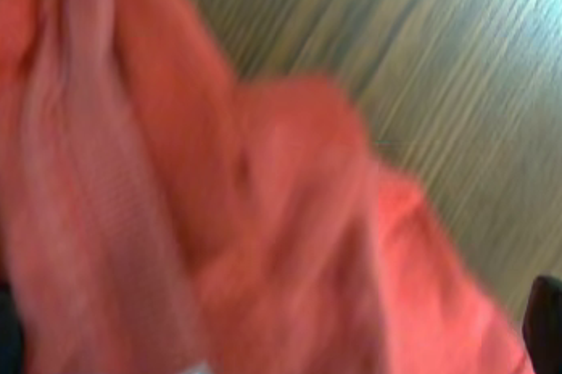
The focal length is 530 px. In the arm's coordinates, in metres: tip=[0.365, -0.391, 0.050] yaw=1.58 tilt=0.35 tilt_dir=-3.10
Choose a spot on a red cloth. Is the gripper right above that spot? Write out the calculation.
Red cloth: at (20, 136)
Spot straight below the gripper: (275, 238)
Gap right in the picture ~ -0.059 m
Gap up in the picture ~ 0.028 m
Picture right, in the arm's axes = (cos(yaw), sin(yaw)) = (cos(1.58), sin(1.58)) = (-0.009, 1.000)
Picture up, in the arm's axes = (-sin(yaw), cos(yaw)) = (-1.000, -0.009)
Move = gap right * picture right + gap up * picture up = -0.059 * (-0.009, 1.000) + 0.028 * (-1.000, -0.009) = (-0.027, -0.059) m
Target = tip + move = (0.365, -0.391) + (-0.027, -0.059) = (0.338, -0.450) m
Length of the move = sqrt((-0.027)**2 + (-0.059)**2) = 0.065 m
Lined up (within 0.02 m)? 0.065 >= 0.02, so no
